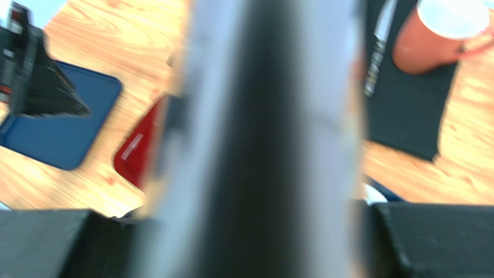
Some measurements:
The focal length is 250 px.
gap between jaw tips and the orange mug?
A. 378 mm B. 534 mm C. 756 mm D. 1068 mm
A
